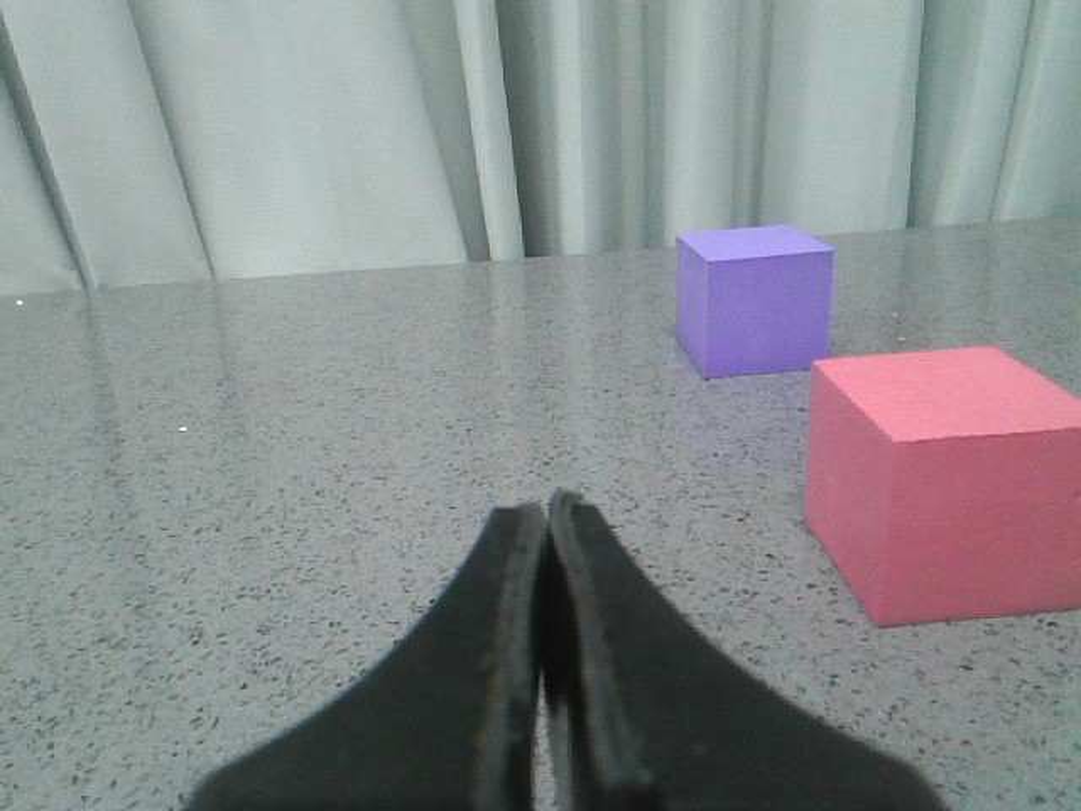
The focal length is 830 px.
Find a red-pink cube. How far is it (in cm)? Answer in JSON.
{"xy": [939, 478], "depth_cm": 21.8}
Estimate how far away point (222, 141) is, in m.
0.618
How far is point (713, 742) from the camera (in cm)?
6.3
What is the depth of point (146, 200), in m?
0.617
